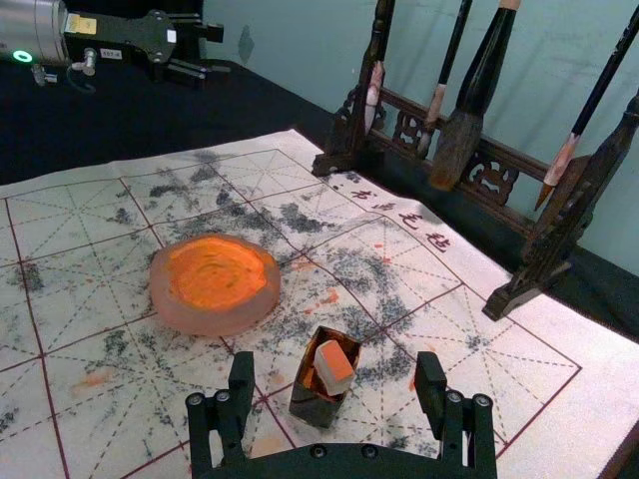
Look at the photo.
How far off is the dark open-topped box located at [317, 404] from whoever took this picture?
=> 0.20 m
What is the direct line distance between the gridded calligraphy mat located at [81, 289] and the dark open-topped box located at [317, 404]?
=> 0.19 m
Work out how far the gridded calligraphy mat located at [81, 289] is from the camera's viewpoint.
=> 0.28 m
